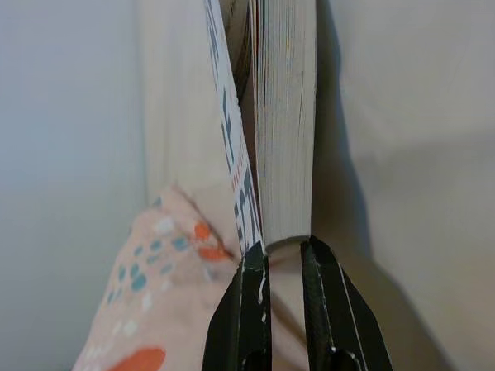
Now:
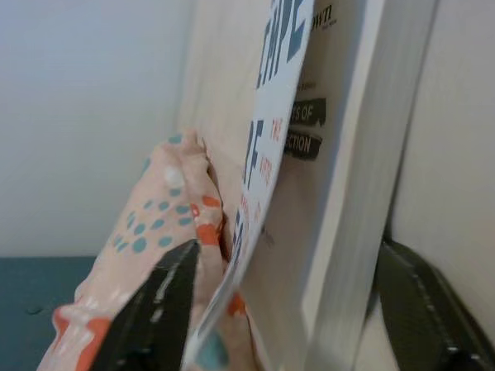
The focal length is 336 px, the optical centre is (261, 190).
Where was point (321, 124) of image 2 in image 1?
moved
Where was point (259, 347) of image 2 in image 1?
hidden
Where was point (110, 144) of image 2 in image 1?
[86, 242]
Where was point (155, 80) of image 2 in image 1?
[122, 167]
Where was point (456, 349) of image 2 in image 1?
on the gripper
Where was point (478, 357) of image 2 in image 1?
on the gripper
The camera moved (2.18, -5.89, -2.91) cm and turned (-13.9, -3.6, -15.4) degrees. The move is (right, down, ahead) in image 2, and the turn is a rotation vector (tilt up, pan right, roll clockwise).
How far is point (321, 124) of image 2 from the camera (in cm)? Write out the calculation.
Same point in image 1: it moved, so can't triangulate
Depth ≈ 11.3 cm
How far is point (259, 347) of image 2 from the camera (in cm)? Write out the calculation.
Same point in image 1: hidden, so can't triangulate
Depth ≈ 17.2 cm
